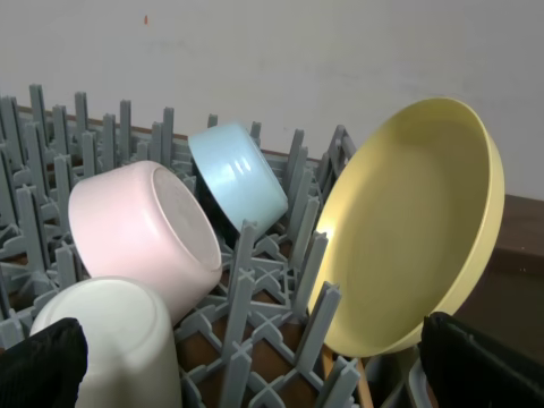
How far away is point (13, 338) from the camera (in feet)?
0.531

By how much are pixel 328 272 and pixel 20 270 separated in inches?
9.94

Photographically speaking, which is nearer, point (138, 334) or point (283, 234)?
point (138, 334)

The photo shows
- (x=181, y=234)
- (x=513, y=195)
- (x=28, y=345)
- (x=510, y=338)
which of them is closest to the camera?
(x=28, y=345)

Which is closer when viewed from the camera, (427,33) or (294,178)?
(294,178)

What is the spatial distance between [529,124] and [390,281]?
1.655 feet

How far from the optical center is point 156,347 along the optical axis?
0.498 feet

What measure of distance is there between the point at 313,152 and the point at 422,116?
0.355 m

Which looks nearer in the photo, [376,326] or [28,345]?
[28,345]

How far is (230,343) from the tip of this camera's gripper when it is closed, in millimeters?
161

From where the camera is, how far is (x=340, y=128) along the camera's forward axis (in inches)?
18.40

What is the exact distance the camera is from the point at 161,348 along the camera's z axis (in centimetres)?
15.4

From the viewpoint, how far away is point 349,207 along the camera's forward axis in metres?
0.340

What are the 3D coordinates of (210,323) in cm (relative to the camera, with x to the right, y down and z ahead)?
(-4.9, 9.5, 28.8)

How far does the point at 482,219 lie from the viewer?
0.182 m

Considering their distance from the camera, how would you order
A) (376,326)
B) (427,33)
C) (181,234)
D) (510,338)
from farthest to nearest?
(427,33)
(510,338)
(376,326)
(181,234)

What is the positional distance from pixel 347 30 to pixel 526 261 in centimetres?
38.2

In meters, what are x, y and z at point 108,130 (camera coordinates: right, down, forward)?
(-0.183, -0.082, 0.401)

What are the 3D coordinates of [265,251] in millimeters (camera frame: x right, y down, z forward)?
(-7, 47, 372)

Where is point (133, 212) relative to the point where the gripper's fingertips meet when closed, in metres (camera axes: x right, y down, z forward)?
(-0.073, -0.029, 0.110)

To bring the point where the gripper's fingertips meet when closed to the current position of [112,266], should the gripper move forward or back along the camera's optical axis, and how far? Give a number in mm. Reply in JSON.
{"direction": "forward", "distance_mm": 100}

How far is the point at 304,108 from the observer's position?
58.3 centimetres

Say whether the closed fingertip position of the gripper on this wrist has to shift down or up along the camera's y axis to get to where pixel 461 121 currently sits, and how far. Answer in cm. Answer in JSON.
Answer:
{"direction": "up", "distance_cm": 8.4}

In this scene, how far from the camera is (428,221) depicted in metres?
0.246

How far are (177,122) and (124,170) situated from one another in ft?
1.260

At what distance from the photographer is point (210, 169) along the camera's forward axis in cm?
30.0

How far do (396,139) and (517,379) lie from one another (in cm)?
26.2
